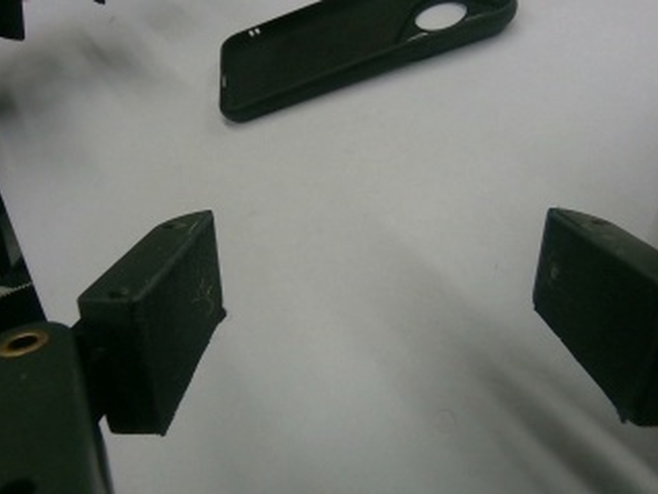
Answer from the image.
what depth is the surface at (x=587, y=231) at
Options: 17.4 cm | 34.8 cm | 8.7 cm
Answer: 8.7 cm
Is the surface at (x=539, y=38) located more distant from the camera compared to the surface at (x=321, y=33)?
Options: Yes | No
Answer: No
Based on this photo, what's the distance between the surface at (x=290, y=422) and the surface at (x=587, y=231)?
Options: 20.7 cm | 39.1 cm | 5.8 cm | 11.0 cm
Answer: 11.0 cm
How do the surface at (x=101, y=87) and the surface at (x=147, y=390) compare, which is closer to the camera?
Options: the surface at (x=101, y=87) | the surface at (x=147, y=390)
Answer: the surface at (x=147, y=390)
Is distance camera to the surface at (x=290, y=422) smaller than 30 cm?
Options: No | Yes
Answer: Yes
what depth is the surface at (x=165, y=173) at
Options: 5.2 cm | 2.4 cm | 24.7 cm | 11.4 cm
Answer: 24.7 cm
